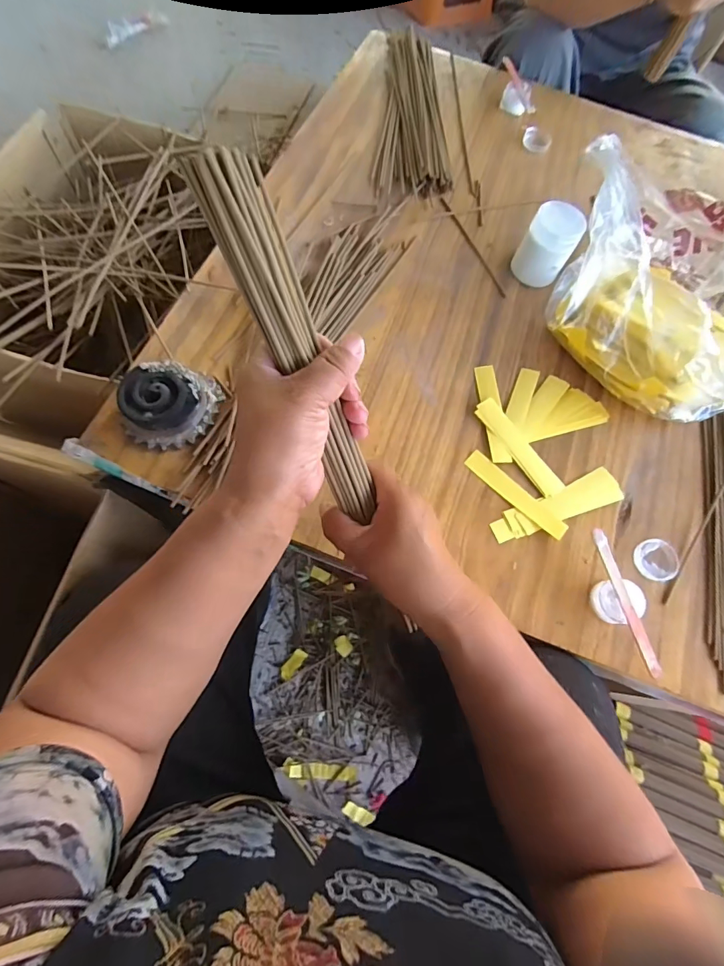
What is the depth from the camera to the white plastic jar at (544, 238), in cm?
48.4
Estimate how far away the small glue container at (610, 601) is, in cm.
37.6
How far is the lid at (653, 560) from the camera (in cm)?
39.9
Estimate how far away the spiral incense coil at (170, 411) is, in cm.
39.0
